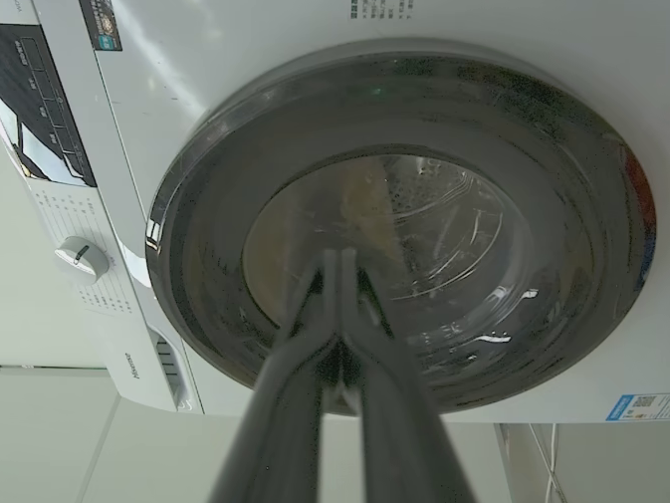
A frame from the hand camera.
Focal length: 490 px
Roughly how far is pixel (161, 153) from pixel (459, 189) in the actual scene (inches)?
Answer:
I'd say 11.5 in.
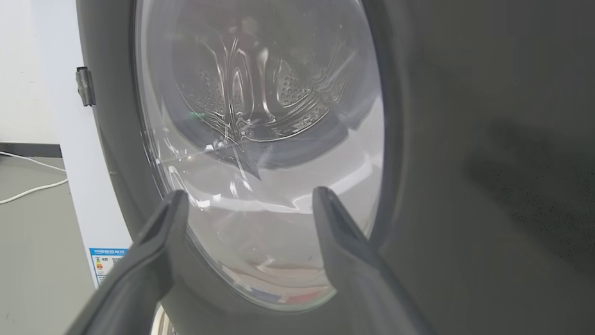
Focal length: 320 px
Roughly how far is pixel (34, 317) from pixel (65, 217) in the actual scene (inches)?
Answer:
I'd say 12.0 in.
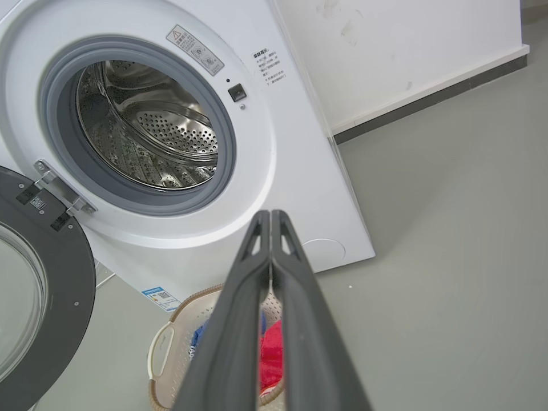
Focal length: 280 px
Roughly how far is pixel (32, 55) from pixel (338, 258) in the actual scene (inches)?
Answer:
I'd say 26.3 in.
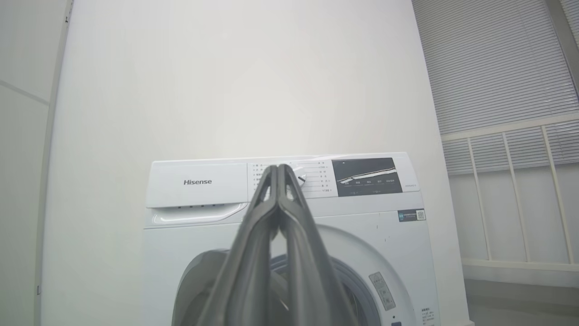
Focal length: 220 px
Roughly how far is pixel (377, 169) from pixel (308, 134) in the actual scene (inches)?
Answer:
I'd say 25.1 in.
